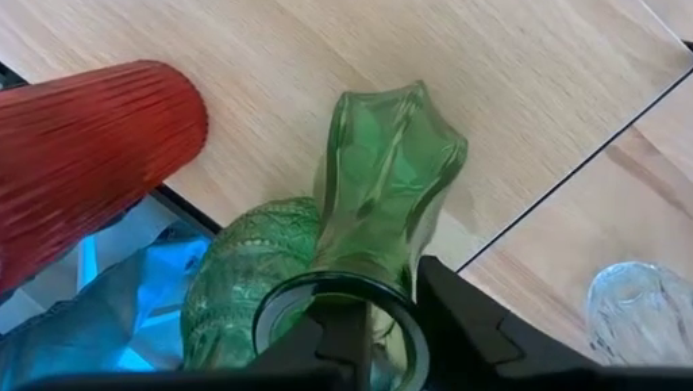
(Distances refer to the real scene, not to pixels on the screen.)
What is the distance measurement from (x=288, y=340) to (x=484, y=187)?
0.154 m

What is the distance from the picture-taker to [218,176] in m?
0.220

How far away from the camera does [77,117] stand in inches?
5.59

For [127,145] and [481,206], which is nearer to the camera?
[127,145]

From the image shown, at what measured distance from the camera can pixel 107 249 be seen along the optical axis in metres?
1.250

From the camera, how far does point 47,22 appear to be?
0.202 meters

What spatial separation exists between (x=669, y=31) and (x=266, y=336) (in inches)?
7.11

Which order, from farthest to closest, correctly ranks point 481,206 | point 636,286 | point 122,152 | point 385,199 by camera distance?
point 636,286 → point 481,206 → point 122,152 → point 385,199

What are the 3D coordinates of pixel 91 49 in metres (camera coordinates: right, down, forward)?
(-0.118, -0.067, 0.204)

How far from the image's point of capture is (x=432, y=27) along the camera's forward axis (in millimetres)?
175

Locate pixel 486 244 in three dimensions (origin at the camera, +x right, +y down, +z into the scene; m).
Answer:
(0.069, 0.024, 0.210)

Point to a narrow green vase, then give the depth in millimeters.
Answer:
(380,204), 117 millimeters

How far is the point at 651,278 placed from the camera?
0.223 metres

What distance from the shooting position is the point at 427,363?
0.292 ft

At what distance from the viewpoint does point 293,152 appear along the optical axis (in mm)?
207

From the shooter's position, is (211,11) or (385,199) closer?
(385,199)

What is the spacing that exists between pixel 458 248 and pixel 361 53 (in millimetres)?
103

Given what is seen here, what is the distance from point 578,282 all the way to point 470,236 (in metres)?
0.101
